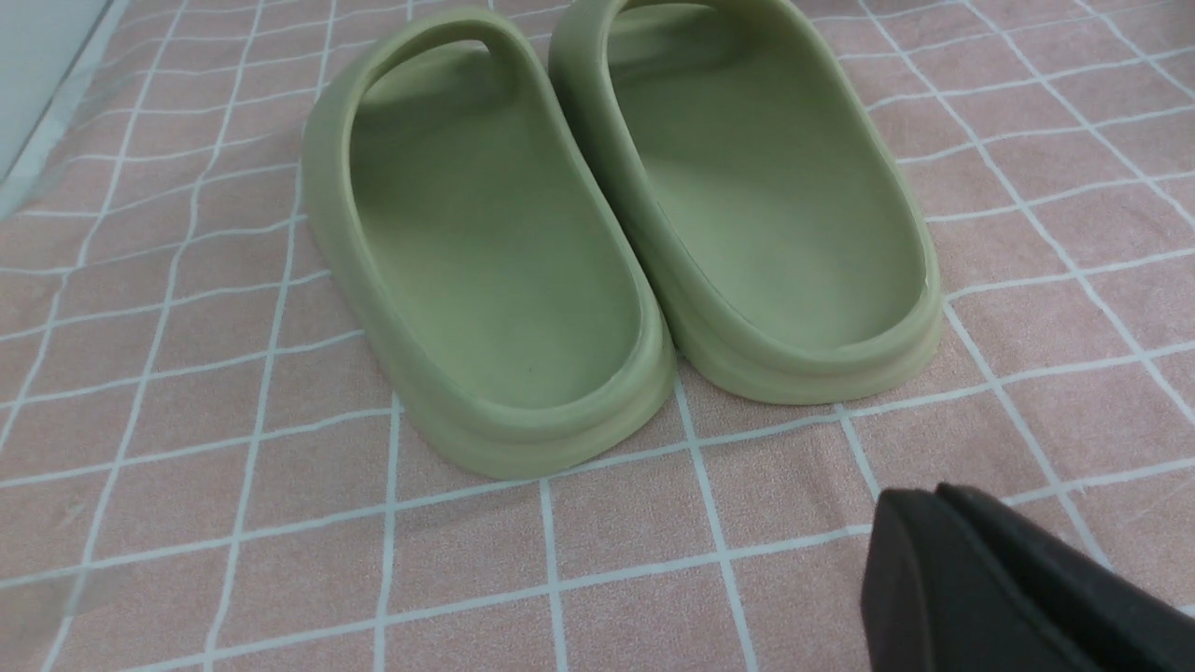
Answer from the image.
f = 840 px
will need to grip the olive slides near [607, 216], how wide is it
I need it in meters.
0.096 m

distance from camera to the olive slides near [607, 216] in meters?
0.294 m

